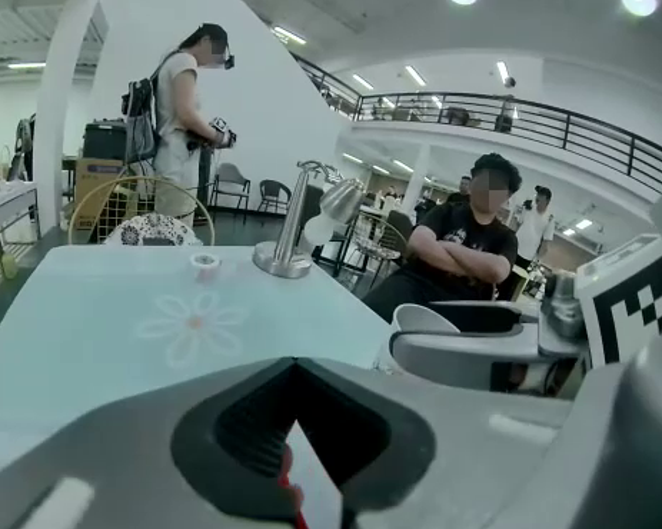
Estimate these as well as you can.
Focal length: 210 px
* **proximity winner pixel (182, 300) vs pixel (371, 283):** pixel (182, 300)
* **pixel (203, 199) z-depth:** 85 in
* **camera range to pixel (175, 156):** 30 in
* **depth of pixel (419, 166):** 169 in
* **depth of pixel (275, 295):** 16 in
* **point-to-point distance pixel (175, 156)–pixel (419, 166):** 184 in
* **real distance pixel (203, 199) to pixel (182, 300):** 94 in
